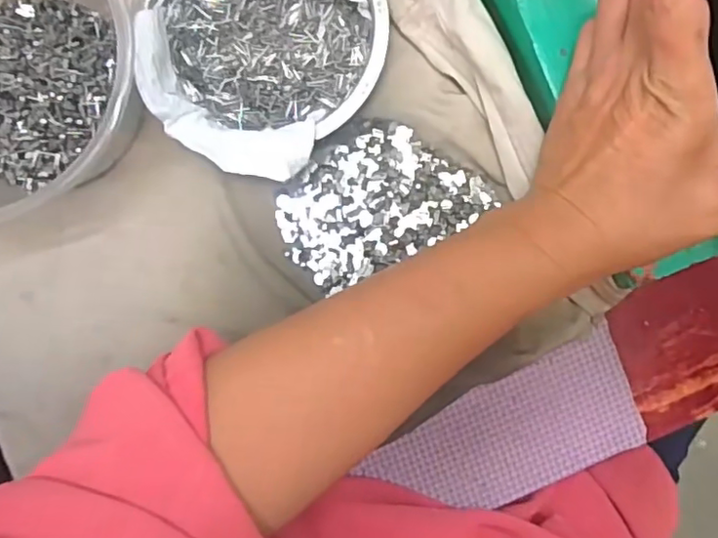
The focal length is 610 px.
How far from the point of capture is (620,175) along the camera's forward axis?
21.8cm

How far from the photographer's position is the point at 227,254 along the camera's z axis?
1.056 ft

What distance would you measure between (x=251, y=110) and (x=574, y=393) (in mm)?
226

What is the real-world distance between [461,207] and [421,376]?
104 millimetres

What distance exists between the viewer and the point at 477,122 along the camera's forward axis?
301 millimetres

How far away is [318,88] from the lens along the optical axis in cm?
31.0

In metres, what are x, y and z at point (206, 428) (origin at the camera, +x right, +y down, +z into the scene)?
(-0.053, 0.055, 0.226)

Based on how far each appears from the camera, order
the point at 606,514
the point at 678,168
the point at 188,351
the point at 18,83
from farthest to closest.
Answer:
the point at 606,514 → the point at 18,83 → the point at 188,351 → the point at 678,168

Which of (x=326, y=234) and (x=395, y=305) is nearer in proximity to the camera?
(x=395, y=305)

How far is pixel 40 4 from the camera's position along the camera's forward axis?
0.313 meters

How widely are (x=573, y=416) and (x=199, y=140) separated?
0.238 m

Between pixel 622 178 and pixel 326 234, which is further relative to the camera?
pixel 326 234

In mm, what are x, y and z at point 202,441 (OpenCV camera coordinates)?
(-53, 58, 222)

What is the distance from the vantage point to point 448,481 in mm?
327

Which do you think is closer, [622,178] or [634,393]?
[622,178]

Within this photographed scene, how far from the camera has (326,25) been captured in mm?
309

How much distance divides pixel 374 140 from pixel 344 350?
128 millimetres

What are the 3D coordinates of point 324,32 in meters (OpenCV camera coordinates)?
(-0.017, -0.123, 0.309)

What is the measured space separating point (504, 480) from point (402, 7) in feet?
0.825

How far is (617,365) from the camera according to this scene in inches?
12.72

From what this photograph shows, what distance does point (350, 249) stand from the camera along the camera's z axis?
316 millimetres

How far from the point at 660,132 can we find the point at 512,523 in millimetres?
209

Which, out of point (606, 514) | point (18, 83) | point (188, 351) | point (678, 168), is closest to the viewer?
point (678, 168)
